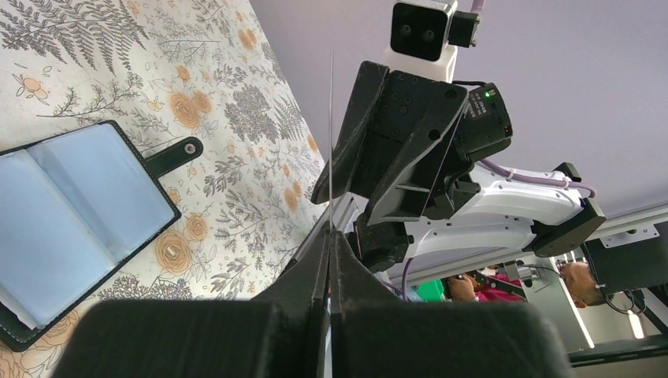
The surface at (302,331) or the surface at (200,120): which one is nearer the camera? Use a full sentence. Of the surface at (302,331) and the surface at (200,120), nearest the camera position is the surface at (302,331).
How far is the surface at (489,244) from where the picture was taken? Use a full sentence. Looking through the camera, the surface at (489,244) is about 51.4 centimeters away.
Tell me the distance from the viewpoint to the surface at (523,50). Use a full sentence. The depth of the surface at (523,50) is 65.7 centimeters.
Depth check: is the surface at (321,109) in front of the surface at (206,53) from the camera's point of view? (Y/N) N
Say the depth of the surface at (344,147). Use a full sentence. From where the picture was taken, the surface at (344,147) is about 22.1 centimeters away.
